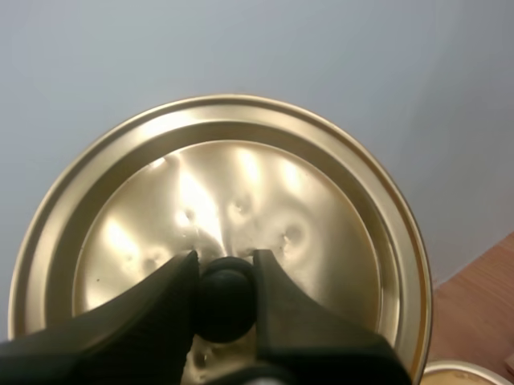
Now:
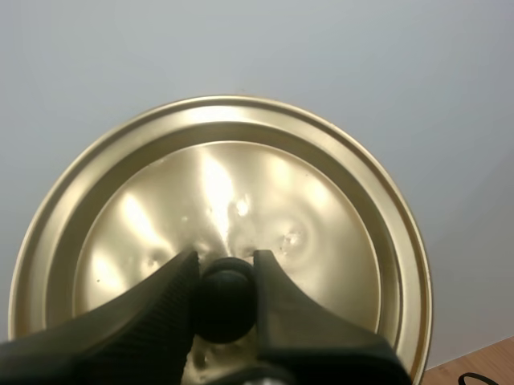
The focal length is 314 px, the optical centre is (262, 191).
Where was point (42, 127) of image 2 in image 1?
out of view
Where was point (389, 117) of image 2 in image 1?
[307, 39]
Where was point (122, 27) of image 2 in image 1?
out of view
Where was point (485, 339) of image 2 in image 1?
[471, 251]
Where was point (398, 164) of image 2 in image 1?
[331, 88]
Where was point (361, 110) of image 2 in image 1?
[274, 38]
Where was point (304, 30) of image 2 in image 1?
out of view
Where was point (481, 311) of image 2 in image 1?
[460, 224]
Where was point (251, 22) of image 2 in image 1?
out of view
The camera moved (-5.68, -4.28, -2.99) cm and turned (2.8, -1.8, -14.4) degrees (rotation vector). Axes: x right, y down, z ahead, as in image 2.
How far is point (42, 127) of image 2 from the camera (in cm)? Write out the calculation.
In image 1: out of view, so can't triangulate
Depth ≈ 34.3 cm
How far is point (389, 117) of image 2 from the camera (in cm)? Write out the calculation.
In image 1: (307, 39)
Lens distortion: small
With the camera's turn undone = (307, 39) rotated by (-2.8, 1.8, 14.4) degrees = (350, 73)
Disparity in y = 73 - 117 = -44 px
Pixels from centre = 73 - 191 = -118 px
Depth = (focal length · move down - pixels from centre · move ahead) / disparity = (314 · (-4.28) - (-118) · (-2.99)) / (-44) = (-1343.92 - 352.82) / (-44) = -1696.74 / (-44) = 38.6 cm
